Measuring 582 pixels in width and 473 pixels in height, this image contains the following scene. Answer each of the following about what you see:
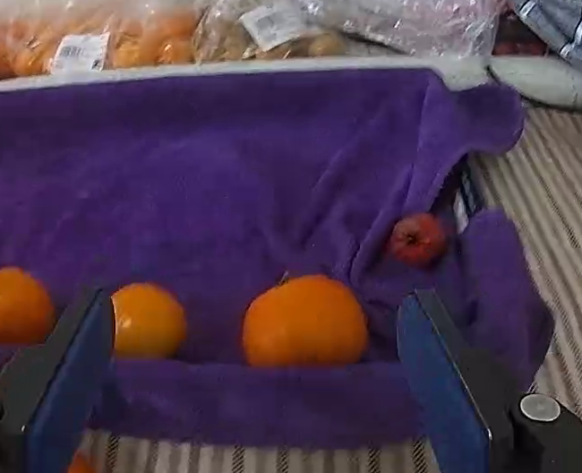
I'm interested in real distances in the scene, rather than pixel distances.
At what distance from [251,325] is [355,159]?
0.453 ft

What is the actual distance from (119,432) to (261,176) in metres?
0.151

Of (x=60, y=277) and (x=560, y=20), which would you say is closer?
(x=60, y=277)

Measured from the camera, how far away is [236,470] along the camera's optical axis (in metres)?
0.185

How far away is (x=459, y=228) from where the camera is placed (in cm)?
24.2

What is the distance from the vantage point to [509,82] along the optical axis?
321 millimetres

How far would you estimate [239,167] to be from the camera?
298mm

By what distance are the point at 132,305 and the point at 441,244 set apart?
128mm

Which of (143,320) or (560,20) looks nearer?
(143,320)

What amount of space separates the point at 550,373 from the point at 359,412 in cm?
8.5

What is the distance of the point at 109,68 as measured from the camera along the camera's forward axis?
1.239 ft

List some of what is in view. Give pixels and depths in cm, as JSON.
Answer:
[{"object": "small red fruit", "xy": [418, 238], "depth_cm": 22.7}, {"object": "orange", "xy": [304, 322], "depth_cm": 18.2}]

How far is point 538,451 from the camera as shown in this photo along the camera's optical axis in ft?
0.236

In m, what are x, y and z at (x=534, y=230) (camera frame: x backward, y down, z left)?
(-0.259, 0.000, -0.122)

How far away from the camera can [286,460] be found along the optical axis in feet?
0.614

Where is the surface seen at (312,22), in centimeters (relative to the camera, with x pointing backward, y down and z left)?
(-38.9, -15.8, -1.8)

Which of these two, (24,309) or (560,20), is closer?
(24,309)

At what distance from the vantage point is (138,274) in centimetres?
25.0
